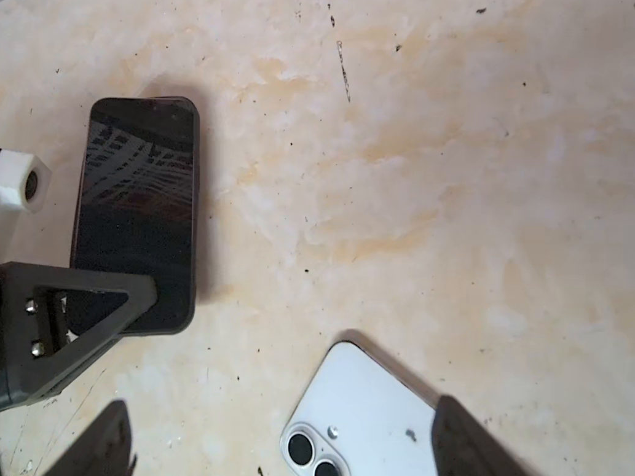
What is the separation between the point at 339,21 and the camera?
260 mm

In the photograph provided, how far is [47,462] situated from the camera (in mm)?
303

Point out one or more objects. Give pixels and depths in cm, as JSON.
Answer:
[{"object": "dark phone", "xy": [138, 189], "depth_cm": 26.7}]

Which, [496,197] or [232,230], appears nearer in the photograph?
[496,197]

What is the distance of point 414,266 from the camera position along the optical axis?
224 mm

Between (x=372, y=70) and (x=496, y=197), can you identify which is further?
(x=372, y=70)

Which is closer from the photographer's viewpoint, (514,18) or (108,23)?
(514,18)

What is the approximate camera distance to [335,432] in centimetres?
22.1

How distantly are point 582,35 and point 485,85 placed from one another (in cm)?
4.7

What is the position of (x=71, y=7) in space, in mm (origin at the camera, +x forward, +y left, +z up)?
(383, 254, 222)

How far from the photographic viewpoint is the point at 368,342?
22.7cm

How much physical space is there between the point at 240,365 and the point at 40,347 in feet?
0.355

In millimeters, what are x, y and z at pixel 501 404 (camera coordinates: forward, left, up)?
(202, -80, -68)

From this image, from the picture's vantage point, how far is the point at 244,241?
26.4 cm

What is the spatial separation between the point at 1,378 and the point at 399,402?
0.194m

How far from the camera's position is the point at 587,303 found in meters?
0.195

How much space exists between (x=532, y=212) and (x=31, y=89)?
0.455m

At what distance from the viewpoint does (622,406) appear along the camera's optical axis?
187 mm
